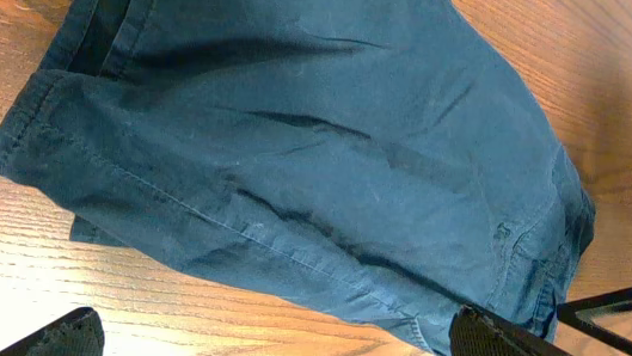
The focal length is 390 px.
Measured along the approach axis, the fingertips are short of the cloth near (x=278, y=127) by 19 cm.
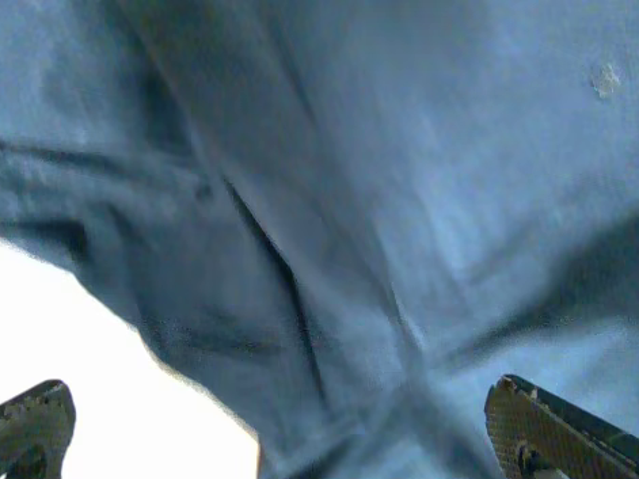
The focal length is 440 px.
Measured along the approach axis, the fingertips are short of the cloth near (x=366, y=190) by 17 cm.
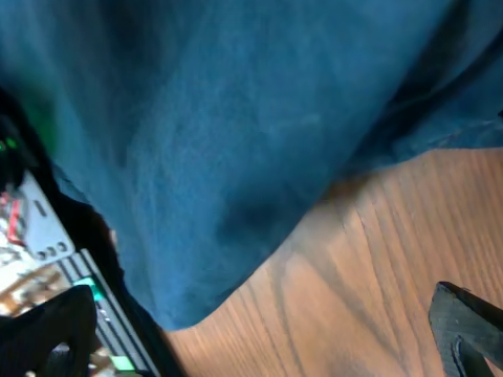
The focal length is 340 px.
Measured along the approach axis, the fingertips are short of the cloth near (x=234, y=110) by 4 cm.
